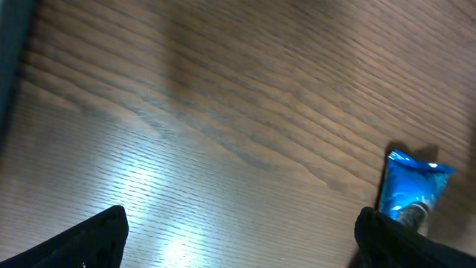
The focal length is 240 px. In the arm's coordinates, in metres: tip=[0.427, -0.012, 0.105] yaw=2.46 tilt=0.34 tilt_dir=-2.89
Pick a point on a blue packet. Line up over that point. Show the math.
Blue packet: pixel (415, 181)
Spot straight below the gripper: (211, 149)
Error right in the image ≈ 0.189 m
Error up in the image ≈ -0.031 m
Image right, in the arm's axes = (cos(yaw), sin(yaw)) = (cos(2.46), sin(2.46)) = (-0.777, 0.630)
Image up, in the arm's axes = (-sin(yaw), cos(yaw)) = (-0.630, -0.777)
Move = error right * image right + error up * image up = 0.189 * (-0.777, 0.630) + (-0.031) * (-0.630, -0.777) = (-0.127, 0.143) m
Goal = tip + move = (0.427, -0.012) + (-0.127, 0.143) = (0.300, 0.131) m
Distance to move = sqrt((-0.127)^2 + 0.143^2) = 0.191 m
Already lined up (within 0.02 m)? 0.191 >= 0.02, so no
